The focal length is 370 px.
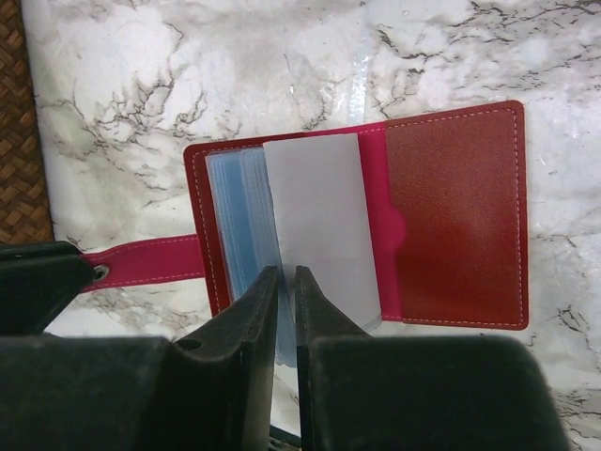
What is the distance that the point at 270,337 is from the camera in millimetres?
105

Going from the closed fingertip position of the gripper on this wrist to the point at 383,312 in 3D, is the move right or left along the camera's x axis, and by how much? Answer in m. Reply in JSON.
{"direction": "right", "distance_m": 0.049}

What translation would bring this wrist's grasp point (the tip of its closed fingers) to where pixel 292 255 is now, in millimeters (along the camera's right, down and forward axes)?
(2, -8, 4)

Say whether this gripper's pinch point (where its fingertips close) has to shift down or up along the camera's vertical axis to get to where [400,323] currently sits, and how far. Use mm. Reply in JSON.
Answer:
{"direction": "down", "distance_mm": 32}

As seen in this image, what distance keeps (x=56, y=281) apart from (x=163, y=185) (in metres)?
0.122

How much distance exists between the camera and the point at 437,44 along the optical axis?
163 millimetres

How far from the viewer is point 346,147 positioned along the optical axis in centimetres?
17.4

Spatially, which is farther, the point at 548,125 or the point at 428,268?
the point at 428,268

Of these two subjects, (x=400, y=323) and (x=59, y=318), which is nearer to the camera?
(x=400, y=323)

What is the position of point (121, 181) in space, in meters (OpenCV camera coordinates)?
(-0.130, -0.033, 0.263)

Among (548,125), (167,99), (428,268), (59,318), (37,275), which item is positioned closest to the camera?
(37,275)

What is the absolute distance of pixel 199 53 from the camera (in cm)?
21.4

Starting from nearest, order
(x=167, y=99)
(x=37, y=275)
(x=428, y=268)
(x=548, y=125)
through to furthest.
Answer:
1. (x=37, y=275)
2. (x=548, y=125)
3. (x=428, y=268)
4. (x=167, y=99)

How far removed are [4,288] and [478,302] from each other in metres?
0.191

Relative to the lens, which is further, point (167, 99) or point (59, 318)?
point (59, 318)

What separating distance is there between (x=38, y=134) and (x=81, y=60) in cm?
7.7

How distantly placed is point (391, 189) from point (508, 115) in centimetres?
5.8

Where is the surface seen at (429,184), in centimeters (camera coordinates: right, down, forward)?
(5.9, -2.0, 17.0)

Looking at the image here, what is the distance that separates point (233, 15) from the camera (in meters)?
0.200

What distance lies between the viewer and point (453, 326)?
0.183 metres

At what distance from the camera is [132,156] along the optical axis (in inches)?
9.99

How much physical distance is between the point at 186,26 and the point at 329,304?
19.4cm

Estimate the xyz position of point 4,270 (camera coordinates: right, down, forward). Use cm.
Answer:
(-9.9, 1.4, 12.0)

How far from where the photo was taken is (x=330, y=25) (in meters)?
0.180

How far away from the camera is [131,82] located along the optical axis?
0.240m

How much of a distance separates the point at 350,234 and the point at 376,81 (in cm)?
7.5

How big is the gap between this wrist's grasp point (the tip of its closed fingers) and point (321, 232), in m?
0.026
